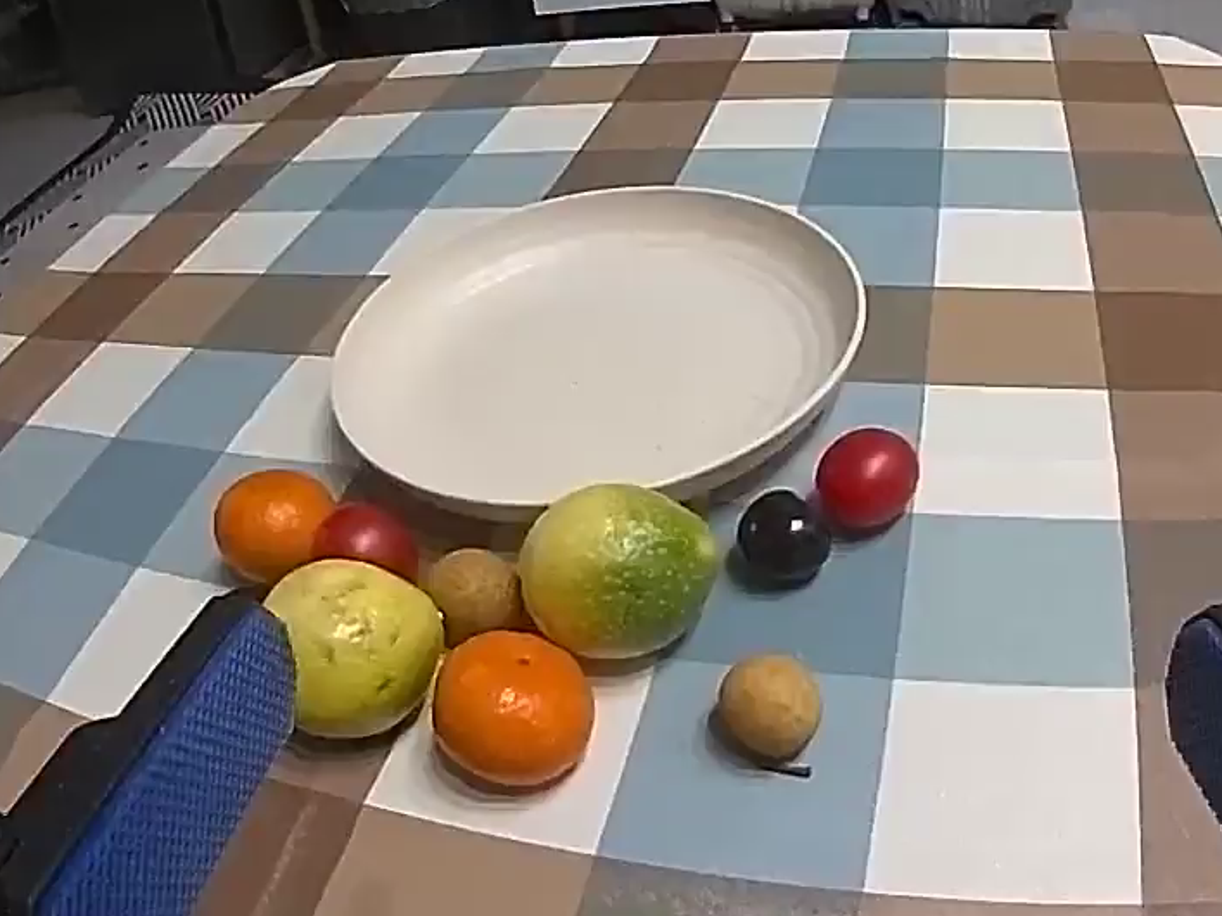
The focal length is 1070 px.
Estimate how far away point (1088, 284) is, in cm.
41.9
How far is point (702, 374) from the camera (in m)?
0.39
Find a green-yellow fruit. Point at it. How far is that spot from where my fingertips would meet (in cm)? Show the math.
Where the fingertips would meet: at (742, 614), depth ≈ 12.9 cm
Green-yellow fruit: at (617, 571), depth ≈ 26.4 cm
Ahead = object depth - fingertip depth = 26.4 - 12.9 = 13.5 cm
Right of the fingertips ≈ -3.0 cm
Down from the fingertips ≈ 2.7 cm
Total distance = sqrt(ahead^2 + right^2 + down^2) = sqrt(13.5^2 + (-3.0)^2 + 2.7^2) = 14.1 cm
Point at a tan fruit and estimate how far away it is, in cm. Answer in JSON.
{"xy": [771, 704], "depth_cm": 24.8}
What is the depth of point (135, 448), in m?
0.39
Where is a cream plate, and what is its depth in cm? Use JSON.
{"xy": [657, 336], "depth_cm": 41.1}
